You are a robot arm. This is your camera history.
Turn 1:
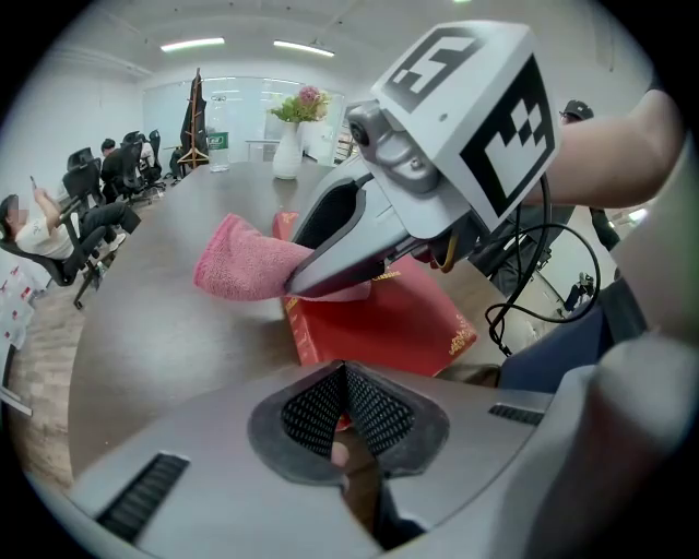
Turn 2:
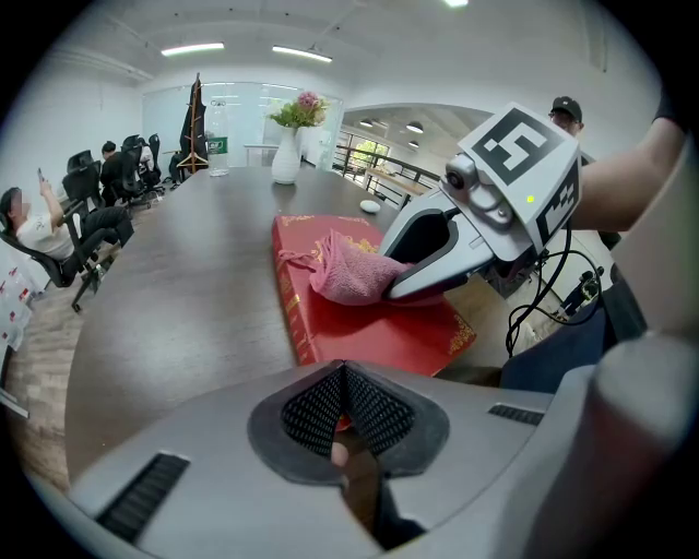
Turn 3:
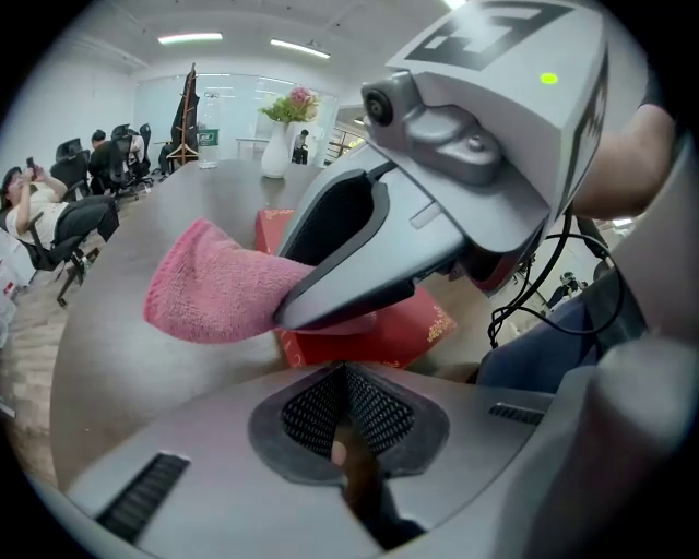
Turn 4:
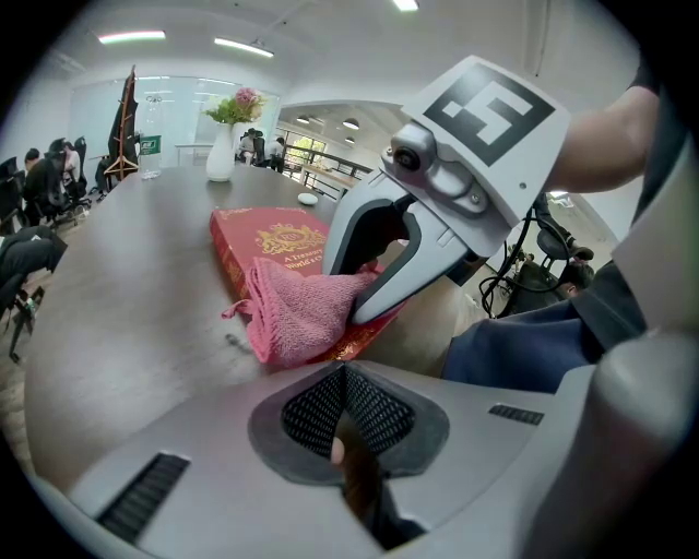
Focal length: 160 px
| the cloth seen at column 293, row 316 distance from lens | 10.3 cm |
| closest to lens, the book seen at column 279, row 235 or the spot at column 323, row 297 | The spot at column 323, row 297 |
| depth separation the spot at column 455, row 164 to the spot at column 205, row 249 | 11.2 cm |
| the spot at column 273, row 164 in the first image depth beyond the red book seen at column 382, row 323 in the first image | 35.8 cm |
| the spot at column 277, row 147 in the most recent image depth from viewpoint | 357.5 cm |
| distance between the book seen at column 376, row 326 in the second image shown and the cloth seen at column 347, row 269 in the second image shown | 5.8 cm |
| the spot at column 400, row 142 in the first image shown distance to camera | 8.3 cm |
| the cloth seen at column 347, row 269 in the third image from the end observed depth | 12.3 cm |
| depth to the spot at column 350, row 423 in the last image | 11.2 cm |
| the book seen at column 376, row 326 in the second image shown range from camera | 14.0 cm |
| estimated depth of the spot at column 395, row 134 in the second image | 414.2 cm |
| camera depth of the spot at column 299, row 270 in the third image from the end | 16.9 cm |
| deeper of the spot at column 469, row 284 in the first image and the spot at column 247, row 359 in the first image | The spot at column 469, row 284 in the first image |
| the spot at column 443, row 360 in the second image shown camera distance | 12.3 cm |
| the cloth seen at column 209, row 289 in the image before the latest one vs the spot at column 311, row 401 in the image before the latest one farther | The cloth seen at column 209, row 289 in the image before the latest one |
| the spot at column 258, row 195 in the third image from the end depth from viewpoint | 41.7 cm |
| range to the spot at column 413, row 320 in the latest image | 25.0 cm |
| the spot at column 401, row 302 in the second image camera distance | 15.4 cm |
